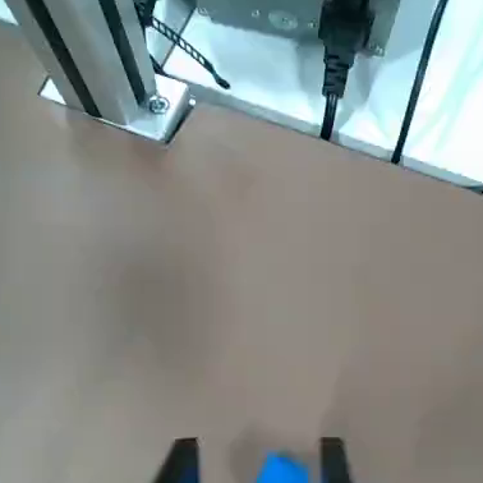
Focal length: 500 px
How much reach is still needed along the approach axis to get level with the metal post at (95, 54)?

approximately 8.2 cm

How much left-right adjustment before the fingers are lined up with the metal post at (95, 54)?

7.9 cm to the left

